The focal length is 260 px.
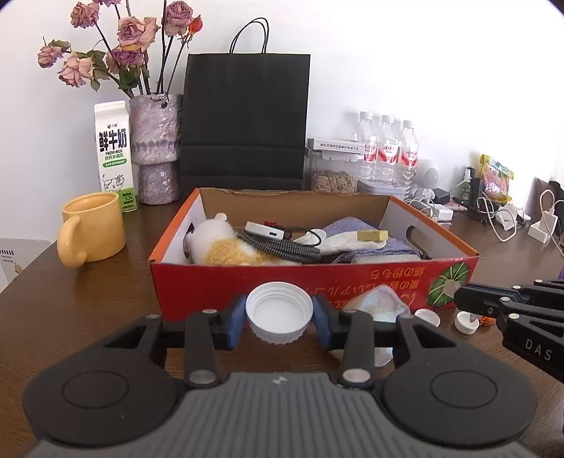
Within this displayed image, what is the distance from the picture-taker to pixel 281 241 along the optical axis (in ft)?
0.860

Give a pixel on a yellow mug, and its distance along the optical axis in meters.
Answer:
[93, 229], 0.289 meters

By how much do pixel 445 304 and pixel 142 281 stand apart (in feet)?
1.168

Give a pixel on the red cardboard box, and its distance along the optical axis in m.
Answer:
(317, 282), 0.208 m

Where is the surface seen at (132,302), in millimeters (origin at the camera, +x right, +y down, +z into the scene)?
(-159, 72, 244)

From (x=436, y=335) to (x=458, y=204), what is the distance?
0.787 m

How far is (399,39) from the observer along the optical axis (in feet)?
1.683

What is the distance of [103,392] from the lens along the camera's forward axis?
0.044 metres

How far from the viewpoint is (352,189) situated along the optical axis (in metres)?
0.553

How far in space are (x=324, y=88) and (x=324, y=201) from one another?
338 mm

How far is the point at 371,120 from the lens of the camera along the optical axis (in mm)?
587

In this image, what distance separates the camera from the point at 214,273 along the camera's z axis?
19.4 centimetres

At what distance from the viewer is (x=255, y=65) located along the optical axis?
44.6 cm

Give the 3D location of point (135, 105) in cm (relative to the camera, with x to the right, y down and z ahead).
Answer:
(-29.4, -26.5, 43.0)

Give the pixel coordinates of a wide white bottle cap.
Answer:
(279, 311)

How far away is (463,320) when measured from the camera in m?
0.226

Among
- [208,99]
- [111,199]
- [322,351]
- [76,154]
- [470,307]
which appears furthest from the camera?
[76,154]

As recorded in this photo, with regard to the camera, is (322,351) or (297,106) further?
(297,106)

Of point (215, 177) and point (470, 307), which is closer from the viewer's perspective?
point (470, 307)

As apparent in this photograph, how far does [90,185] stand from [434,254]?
804 mm
